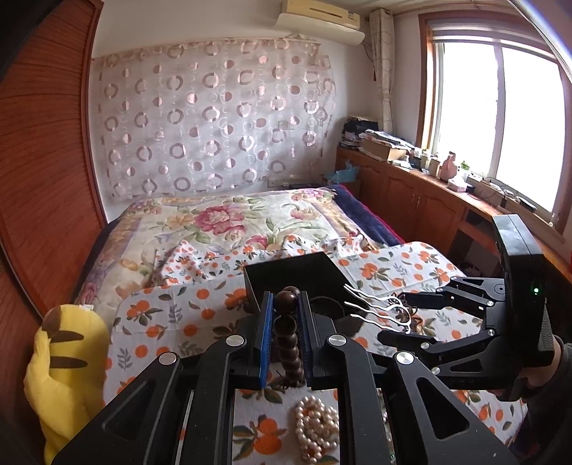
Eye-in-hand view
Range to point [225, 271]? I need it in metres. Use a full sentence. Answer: Point [225, 271] sits 0.767 m from the camera.
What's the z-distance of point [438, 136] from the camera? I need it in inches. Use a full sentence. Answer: The camera sees point [438, 136] at a depth of 59.0 in.
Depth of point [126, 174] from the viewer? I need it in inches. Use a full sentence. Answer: The distance from the camera to point [126, 174] is 62.3 in.
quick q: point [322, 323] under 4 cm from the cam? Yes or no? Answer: no
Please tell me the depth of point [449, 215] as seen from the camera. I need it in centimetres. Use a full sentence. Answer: From the viewpoint of this photo, point [449, 215] is 112.7 cm away.
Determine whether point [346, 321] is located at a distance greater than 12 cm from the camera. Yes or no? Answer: yes
